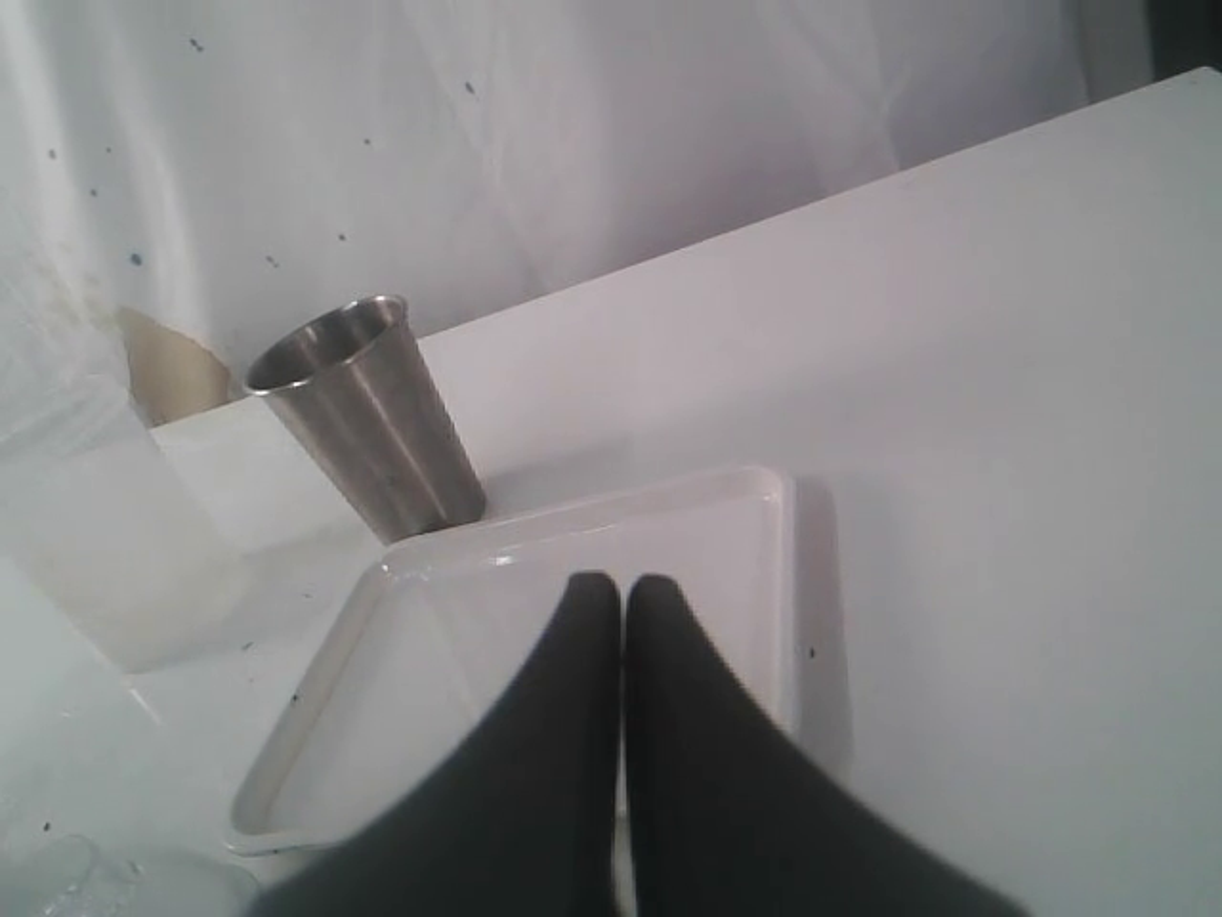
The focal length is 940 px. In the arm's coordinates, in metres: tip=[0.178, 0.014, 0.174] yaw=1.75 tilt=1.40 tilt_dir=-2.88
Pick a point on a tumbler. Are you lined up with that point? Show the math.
Tumbler: pixel (373, 413)
Spot straight below the gripper: below the image
Error right in the image ≈ -0.163 m
Error up in the image ≈ 0.312 m
Image right, in the arm's axes = (cos(yaw), sin(yaw)) = (cos(1.75), sin(1.75)) = (-0.178, 0.984)
Image up, in the arm's axes = (-sin(yaw), cos(yaw)) = (-0.984, -0.178)
Move = error right · image right + error up · image up = -0.163 · (-0.178, 0.984) + 0.312 · (-0.984, -0.178) = (-0.278, -0.216) m
Target = tip + move = (0.178, 0.014) + (-0.278, -0.216) = (-0.100, -0.202) m
Distance to move = √((-0.278)² + (-0.216)²) = 0.352 m
Lined up (within 0.02 m)? 0.352 ≥ 0.02, so no
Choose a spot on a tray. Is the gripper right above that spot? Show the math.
Tray: pixel (762, 505)
Spot straight below the gripper: below the image
Error right in the image ≈ 0.000 m
Error up in the image ≈ 0.256 m
Image right, in the arm's axes = (cos(yaw), sin(yaw)) = (cos(1.75), sin(1.75)) = (-0.178, 0.984)
Image up, in the arm's axes = (-sin(yaw), cos(yaw)) = (-0.984, -0.178)
Move = error right · image right + error up · image up = 0.000 · (-0.178, 0.984) + 0.256 · (-0.984, -0.178) = (-0.252, -0.046) m
Target = tip + move = (0.178, 0.014) + (-0.252, -0.046) = (-0.074, -0.032) m
Distance to move = √((-0.252)² + (-0.046)²) = 0.256 m
Lined up (within 0.02 m)? 0.256 ≥ 0.02, so no
